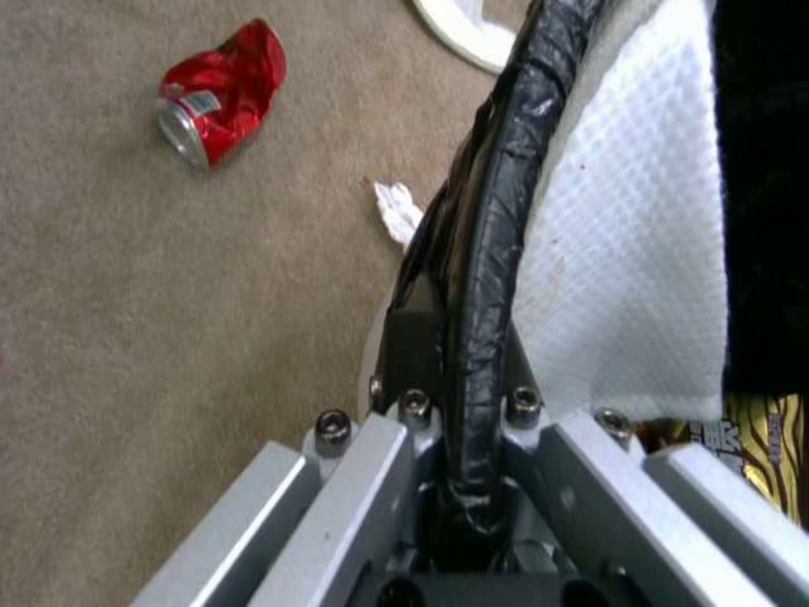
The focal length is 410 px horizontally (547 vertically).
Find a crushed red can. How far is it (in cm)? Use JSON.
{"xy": [219, 94], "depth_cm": 36.0}
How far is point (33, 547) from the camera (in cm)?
26.1
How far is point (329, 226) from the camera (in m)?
0.444
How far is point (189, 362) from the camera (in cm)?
33.7
